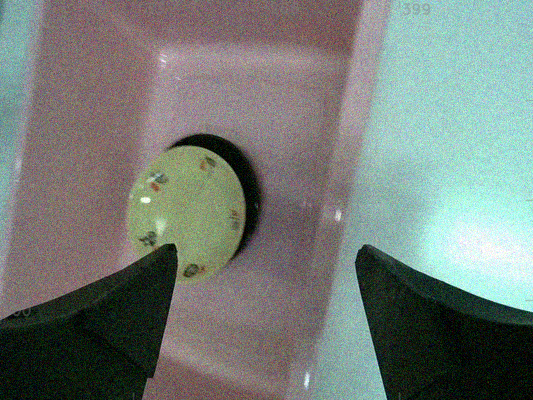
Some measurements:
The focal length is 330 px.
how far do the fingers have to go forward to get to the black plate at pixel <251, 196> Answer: 154 mm
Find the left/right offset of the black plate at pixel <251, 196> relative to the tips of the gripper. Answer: left: 18 mm
